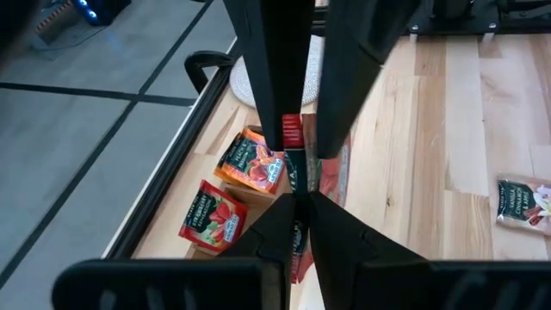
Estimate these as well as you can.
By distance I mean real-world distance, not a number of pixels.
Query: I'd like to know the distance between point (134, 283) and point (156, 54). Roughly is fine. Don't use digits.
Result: One hundred five inches.
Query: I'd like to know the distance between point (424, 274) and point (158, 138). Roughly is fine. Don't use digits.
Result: Seventy-four inches.
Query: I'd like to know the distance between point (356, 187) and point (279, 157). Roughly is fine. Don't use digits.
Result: Four inches.
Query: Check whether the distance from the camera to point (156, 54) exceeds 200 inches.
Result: No.
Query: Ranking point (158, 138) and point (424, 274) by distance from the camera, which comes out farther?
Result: Point (158, 138).
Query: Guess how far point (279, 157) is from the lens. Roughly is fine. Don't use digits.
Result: Fourteen inches.
